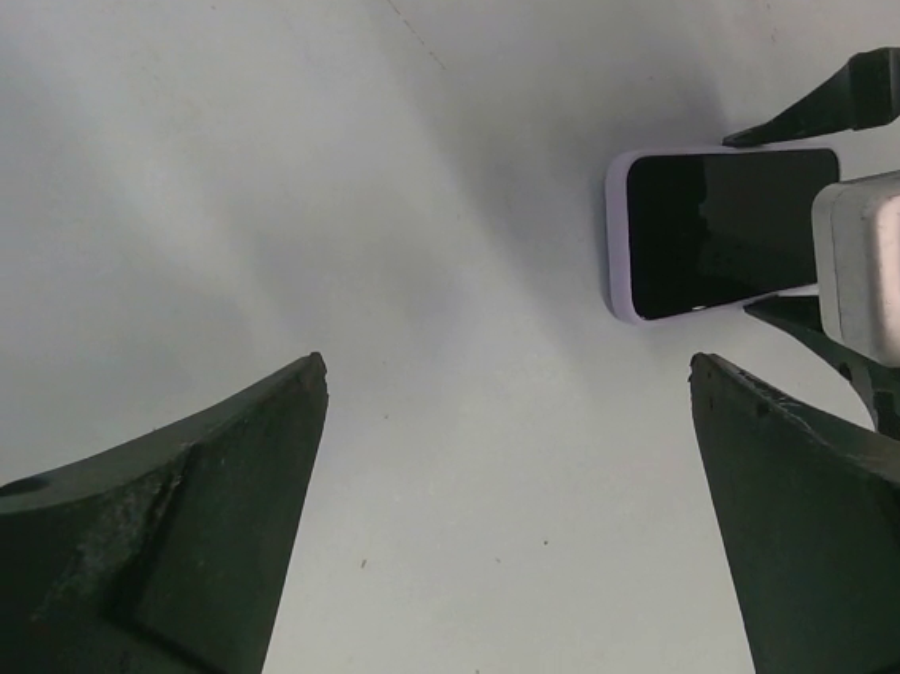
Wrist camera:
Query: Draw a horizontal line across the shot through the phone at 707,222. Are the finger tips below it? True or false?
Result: True.
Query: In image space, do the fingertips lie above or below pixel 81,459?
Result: Above.
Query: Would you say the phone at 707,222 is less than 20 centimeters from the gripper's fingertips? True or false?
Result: True.
